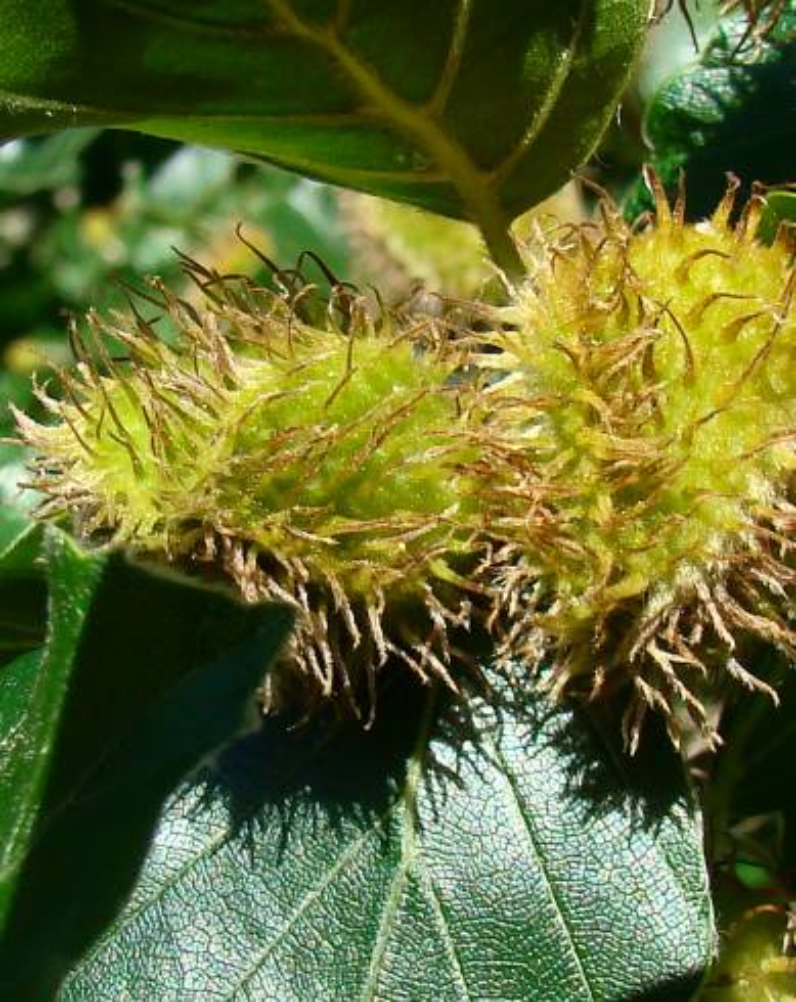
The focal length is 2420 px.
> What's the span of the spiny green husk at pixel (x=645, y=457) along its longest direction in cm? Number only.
2.6
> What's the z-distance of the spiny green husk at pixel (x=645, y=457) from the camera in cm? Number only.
11.1
